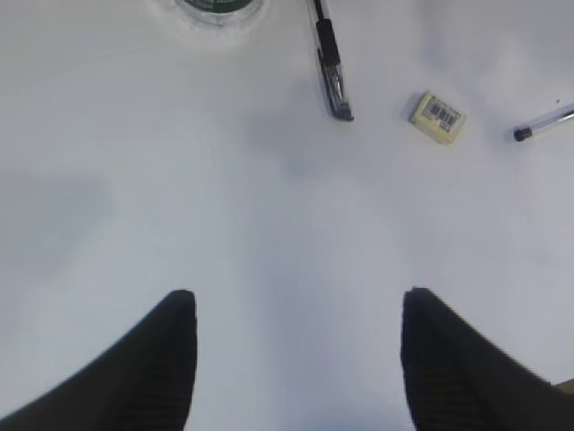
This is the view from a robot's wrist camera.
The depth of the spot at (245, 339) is 30.8 centimeters.
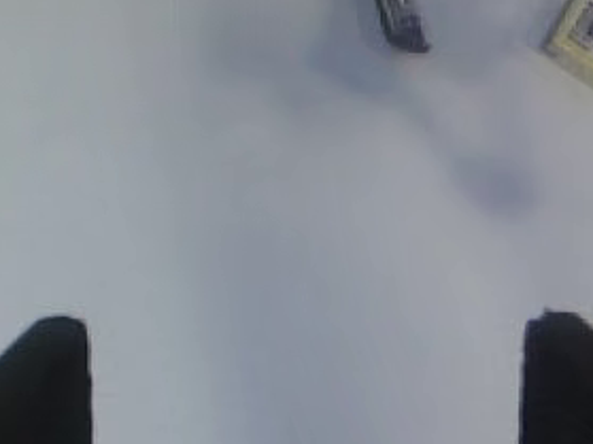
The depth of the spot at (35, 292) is 31.1 centimeters.
